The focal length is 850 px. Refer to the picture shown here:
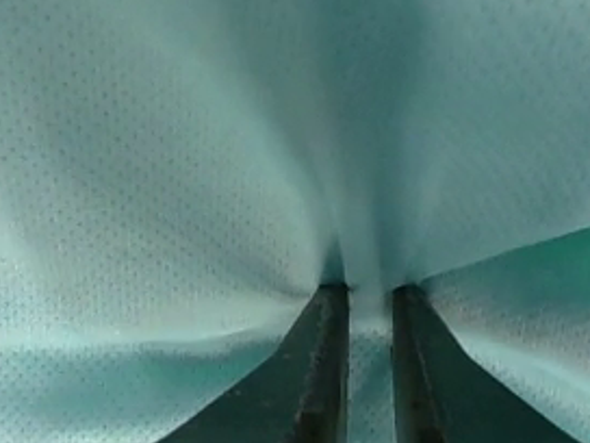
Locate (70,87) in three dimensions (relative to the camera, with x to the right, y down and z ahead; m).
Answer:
(-0.033, -0.020, 0.129)

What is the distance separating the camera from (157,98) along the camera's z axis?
0.130m

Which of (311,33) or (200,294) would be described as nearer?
(311,33)

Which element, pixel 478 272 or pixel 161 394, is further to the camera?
pixel 161 394

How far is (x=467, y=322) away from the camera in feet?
0.462

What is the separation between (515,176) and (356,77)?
0.028 meters

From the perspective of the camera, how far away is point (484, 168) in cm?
12.6

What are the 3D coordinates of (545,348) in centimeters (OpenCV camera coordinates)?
(4.1, 2.1, 13.7)

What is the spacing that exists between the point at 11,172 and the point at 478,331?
3.13 inches

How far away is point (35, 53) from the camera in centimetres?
12.6

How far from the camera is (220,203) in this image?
5.44 inches

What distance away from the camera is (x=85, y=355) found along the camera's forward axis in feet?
0.514

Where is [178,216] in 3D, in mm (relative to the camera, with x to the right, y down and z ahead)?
(-18, -1, 140)

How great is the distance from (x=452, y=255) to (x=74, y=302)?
0.211 ft

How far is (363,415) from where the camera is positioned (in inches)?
5.96

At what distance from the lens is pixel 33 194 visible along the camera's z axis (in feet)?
0.459

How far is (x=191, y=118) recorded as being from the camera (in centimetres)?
13.1

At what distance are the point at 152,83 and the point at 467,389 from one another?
6.6cm

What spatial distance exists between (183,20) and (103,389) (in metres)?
0.073

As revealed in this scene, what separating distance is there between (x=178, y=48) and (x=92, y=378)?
6.6 centimetres
